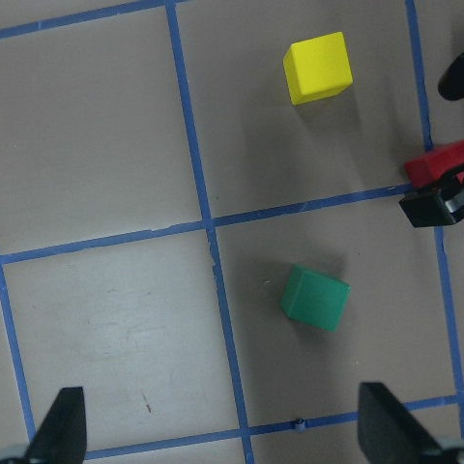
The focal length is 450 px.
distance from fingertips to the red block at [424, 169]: 36.8 centimeters
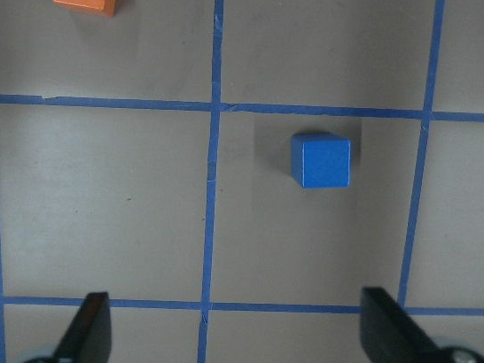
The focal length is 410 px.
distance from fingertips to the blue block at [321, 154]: 28.0 centimeters
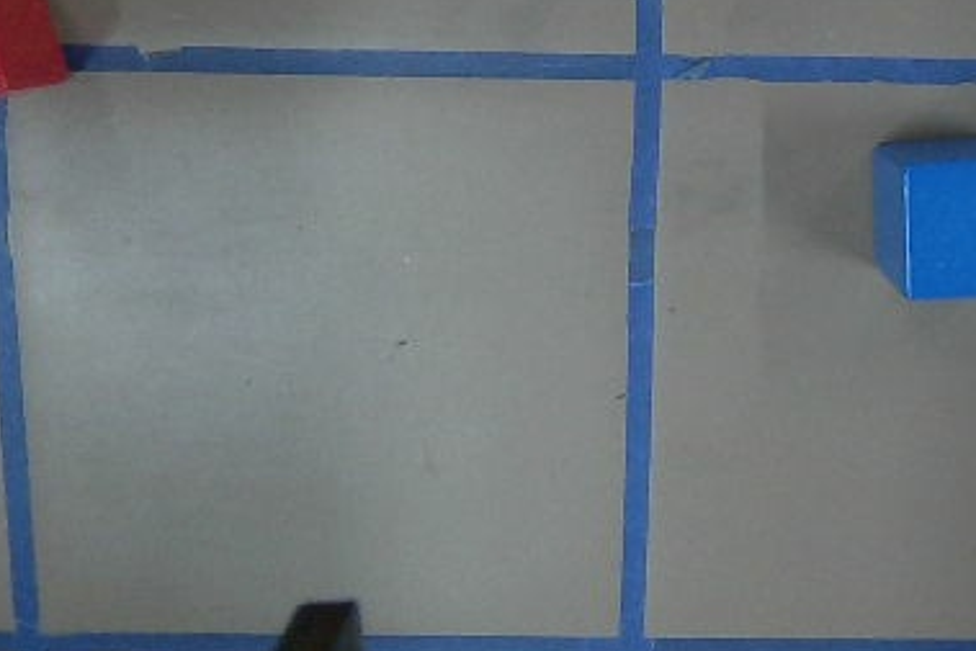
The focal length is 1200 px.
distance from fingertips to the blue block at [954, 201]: 27.3 centimeters
